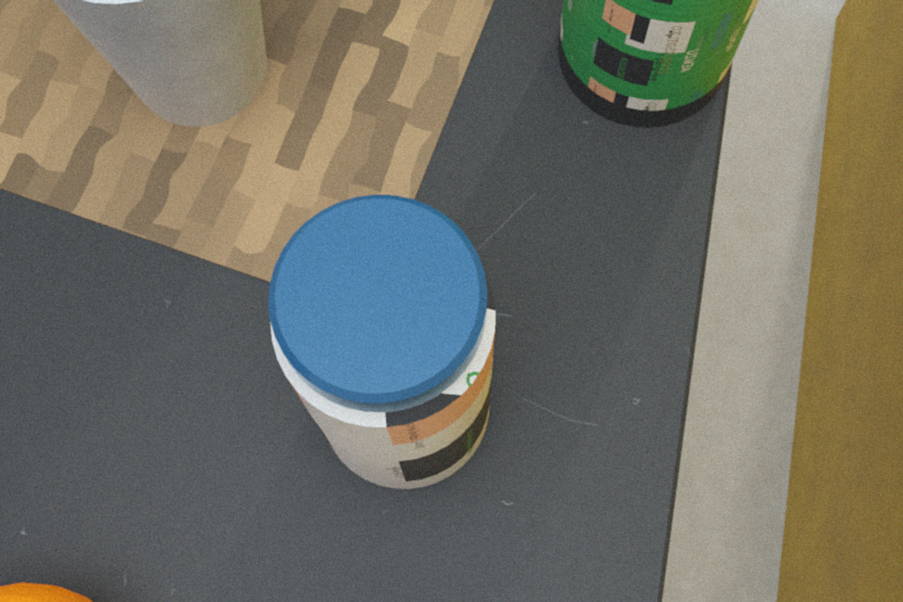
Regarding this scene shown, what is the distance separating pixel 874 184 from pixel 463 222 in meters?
0.590

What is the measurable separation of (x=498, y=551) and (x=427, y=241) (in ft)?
0.501

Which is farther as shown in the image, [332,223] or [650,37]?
[650,37]

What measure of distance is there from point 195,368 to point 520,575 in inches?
5.53

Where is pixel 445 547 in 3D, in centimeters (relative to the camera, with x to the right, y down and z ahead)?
(-0.2, 8.7, 40.6)

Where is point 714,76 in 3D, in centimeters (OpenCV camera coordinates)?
(9.8, -8.3, 42.9)

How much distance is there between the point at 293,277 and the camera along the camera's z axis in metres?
0.293

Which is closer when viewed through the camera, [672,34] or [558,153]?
[672,34]

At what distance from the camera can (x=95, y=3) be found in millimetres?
350

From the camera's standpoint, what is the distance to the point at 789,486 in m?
1.027

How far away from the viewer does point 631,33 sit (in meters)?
0.392

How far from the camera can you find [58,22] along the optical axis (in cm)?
47.1

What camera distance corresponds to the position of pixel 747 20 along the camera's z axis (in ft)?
1.321

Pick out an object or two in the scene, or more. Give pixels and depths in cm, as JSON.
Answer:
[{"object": "jar", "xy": [387, 337], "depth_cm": 28.8}]

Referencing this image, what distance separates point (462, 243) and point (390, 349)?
0.033 metres

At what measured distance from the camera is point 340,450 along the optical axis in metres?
0.367

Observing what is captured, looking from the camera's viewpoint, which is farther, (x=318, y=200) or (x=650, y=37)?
(x=318, y=200)

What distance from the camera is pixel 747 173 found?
1.124 m
